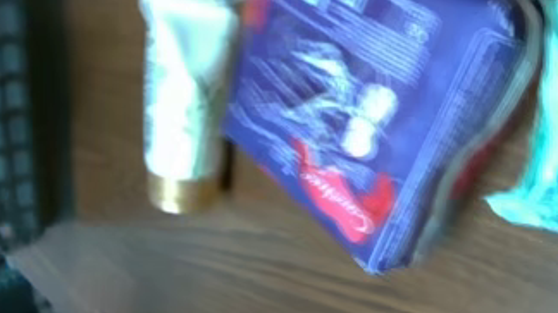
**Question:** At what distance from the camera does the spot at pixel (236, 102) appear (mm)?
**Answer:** 280 mm

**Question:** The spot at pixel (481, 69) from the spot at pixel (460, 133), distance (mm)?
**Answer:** 25 mm

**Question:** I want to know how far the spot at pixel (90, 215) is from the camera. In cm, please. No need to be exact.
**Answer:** 64 cm

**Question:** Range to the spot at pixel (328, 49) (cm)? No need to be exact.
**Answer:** 22 cm

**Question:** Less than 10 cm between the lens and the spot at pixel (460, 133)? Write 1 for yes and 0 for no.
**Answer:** 0

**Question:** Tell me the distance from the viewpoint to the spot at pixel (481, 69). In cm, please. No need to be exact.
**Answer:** 18 cm

